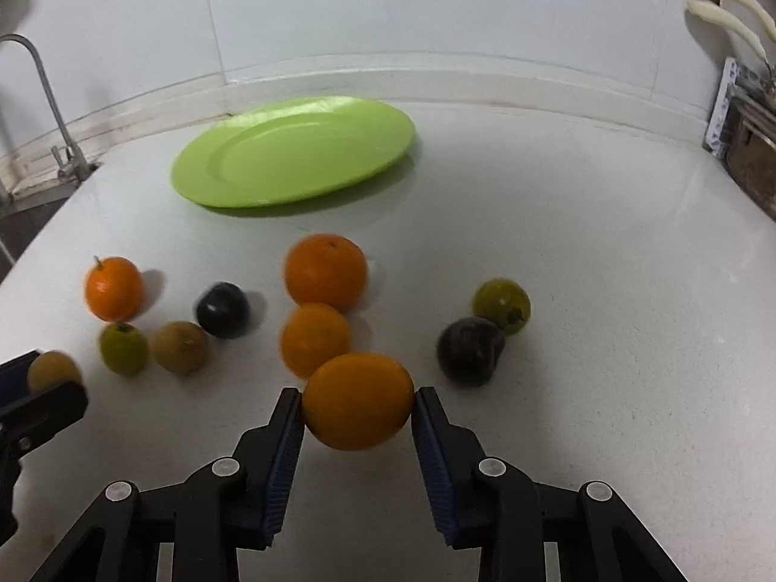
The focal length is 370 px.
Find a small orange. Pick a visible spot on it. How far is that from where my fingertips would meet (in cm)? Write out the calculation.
Where the fingertips would meet: at (360, 399), depth ≈ 12.9 cm
Small orange: at (314, 336), depth ≈ 14.8 cm
Ahead = object depth − fingertip depth = 14.8 − 12.9 = 1.9 cm
Right of the fingertips ≈ -1.8 cm
Down from the fingertips ≈ -2.1 cm
Total distance = √(ahead² + right² + down²) = √(1.9² + (-1.8)² + (-2.1)²) = 3.4 cm
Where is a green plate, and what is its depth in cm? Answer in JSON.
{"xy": [297, 149], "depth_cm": 31.3}
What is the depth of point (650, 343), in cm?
15.6
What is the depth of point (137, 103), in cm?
40.8
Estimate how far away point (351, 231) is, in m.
0.233
